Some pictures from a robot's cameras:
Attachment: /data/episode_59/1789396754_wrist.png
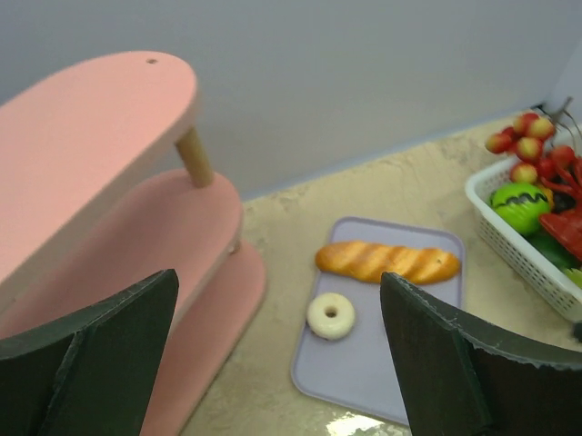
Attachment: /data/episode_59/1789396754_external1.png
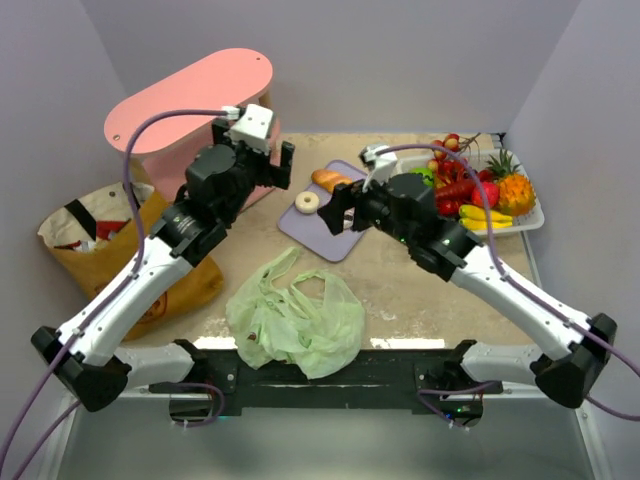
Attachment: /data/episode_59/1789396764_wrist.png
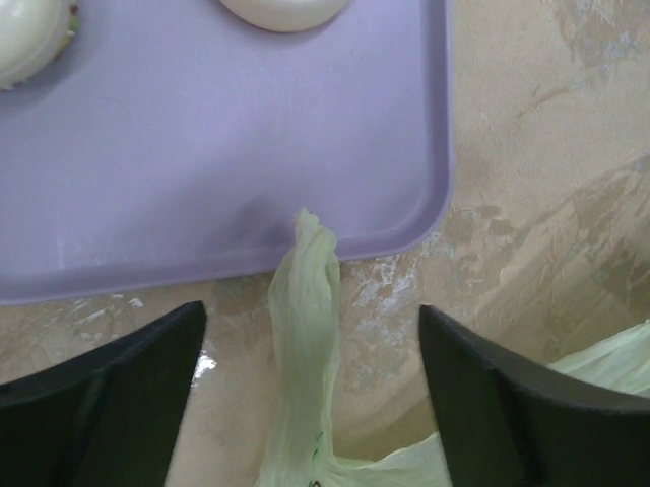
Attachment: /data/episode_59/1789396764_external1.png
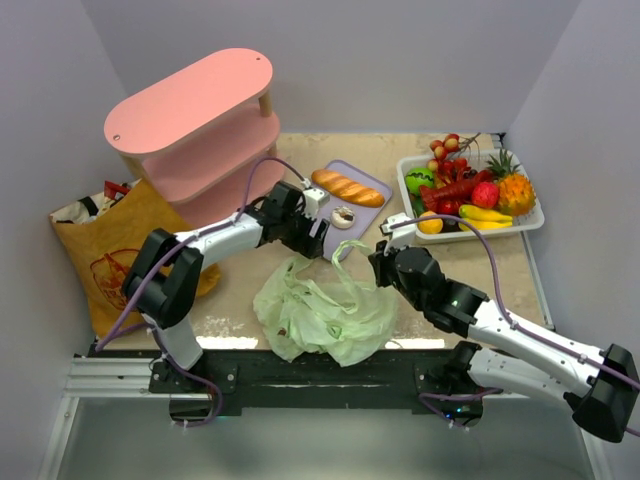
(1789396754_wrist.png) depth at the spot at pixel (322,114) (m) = 0.624
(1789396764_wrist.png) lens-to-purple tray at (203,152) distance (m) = 0.170
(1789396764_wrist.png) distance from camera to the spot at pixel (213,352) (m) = 0.189
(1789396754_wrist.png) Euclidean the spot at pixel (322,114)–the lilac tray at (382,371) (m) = 0.424
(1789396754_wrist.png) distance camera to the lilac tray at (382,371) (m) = 0.482
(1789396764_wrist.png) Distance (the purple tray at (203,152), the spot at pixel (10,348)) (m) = 0.118
